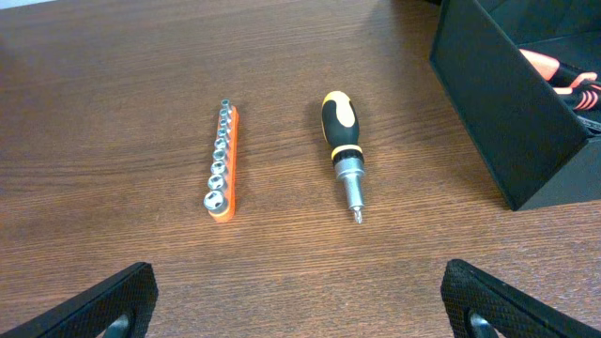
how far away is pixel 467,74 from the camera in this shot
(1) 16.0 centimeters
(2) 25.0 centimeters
2

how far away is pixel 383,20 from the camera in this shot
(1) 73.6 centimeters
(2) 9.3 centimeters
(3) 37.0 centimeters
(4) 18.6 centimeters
3

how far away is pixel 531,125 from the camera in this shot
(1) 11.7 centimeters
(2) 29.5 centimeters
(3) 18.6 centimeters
3

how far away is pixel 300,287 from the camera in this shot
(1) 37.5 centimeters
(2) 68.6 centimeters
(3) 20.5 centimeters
3

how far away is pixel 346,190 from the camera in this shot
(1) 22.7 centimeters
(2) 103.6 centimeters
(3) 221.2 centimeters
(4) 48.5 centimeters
1

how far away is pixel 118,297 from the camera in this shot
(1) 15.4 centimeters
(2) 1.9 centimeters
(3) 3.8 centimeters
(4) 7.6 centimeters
4

